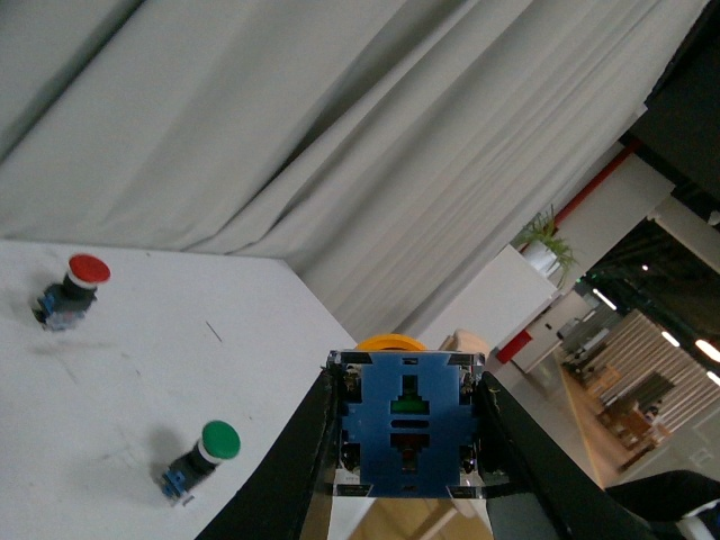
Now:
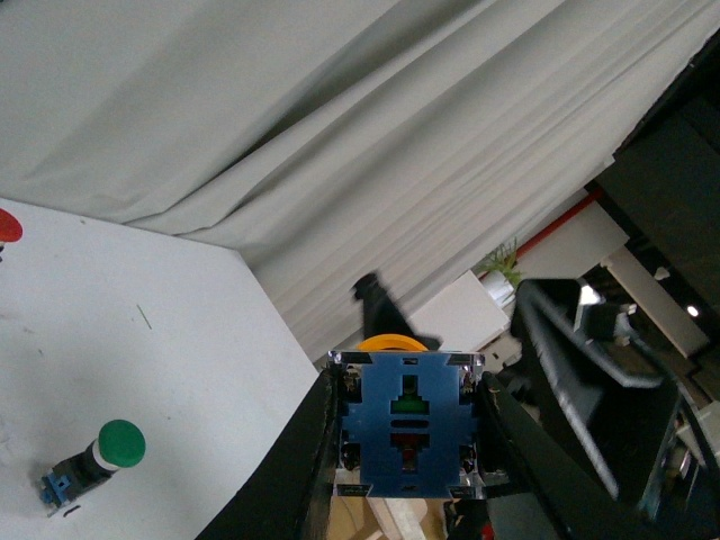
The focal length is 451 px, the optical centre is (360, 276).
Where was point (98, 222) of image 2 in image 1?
[161, 253]
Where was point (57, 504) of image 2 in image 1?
[177, 495]
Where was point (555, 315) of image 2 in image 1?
moved
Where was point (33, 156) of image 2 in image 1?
[104, 206]
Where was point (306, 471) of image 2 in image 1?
on the gripper
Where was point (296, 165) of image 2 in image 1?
[327, 172]
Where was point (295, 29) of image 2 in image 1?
[310, 51]
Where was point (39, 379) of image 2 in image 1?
[142, 395]
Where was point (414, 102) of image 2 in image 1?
[430, 94]
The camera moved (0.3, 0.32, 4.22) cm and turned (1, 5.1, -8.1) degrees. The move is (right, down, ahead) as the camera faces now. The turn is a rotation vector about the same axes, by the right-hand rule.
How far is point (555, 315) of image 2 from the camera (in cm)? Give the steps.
Same point in image 1: it moved, so can't triangulate
Depth by eye ~ 17.6 cm
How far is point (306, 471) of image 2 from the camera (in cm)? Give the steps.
Same point in image 1: it moves with the camera, so can't triangulate
Depth by eye ~ 6.9 cm
